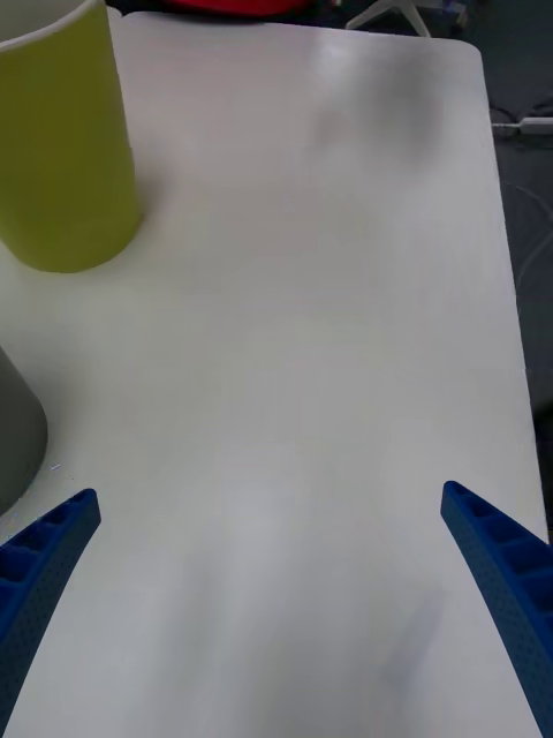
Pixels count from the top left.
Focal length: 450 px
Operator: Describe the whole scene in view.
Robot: A white tabletop fills most of the view, with a yellow-green cup-like container at the upper left and part of a gray rounded object below it at the left edge. Two blue gripper fingers reach in from the lower corners. Beyond the table there is a dark floor, with something red and part of a white chair-like base at the top.
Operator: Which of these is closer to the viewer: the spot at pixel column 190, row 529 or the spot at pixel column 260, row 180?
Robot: the spot at pixel column 190, row 529
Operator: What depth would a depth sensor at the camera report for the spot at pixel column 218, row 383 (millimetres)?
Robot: 427 mm
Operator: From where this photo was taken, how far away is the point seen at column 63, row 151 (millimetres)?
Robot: 369 mm
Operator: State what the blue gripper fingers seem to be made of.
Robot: They seem to be made of plastic.
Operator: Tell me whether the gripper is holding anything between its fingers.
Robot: No, it's empty.
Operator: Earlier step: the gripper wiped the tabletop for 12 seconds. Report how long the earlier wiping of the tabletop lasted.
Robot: 12 seconds
